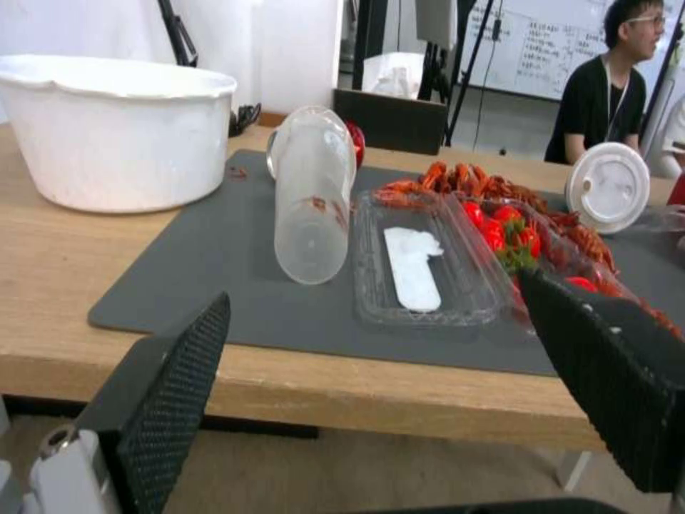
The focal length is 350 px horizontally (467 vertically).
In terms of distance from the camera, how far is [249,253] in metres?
0.315

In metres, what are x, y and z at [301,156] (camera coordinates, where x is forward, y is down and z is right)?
(0.300, -0.067, -0.034)

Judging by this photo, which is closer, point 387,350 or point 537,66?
point 387,350

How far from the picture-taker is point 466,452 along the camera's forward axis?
3.783 ft

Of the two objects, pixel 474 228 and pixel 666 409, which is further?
pixel 474 228

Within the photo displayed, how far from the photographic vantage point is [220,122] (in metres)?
0.378

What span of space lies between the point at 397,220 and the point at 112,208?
0.960 feet

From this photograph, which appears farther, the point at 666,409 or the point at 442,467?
the point at 442,467

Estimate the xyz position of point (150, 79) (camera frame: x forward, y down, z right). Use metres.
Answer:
(0.472, -0.186, -0.262)

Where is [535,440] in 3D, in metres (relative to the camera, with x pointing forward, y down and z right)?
(0.209, 0.082, 0.118)

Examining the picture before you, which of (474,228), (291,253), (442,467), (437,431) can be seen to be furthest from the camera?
(442,467)

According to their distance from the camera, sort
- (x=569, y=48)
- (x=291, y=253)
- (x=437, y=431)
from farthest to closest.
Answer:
1. (x=569, y=48)
2. (x=291, y=253)
3. (x=437, y=431)

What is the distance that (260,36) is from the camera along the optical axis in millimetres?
715

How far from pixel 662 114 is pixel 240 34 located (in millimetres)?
3210

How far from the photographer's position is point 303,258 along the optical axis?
27.3cm

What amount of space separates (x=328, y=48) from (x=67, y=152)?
0.529 m

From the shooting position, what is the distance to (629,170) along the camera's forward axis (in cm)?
43.8

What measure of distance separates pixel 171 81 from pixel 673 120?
3336mm

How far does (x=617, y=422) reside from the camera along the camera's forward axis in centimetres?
7.7

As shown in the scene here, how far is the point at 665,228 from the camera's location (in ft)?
1.693

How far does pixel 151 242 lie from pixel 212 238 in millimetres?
52

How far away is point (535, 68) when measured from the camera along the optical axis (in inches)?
95.92

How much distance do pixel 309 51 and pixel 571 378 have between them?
0.726 meters
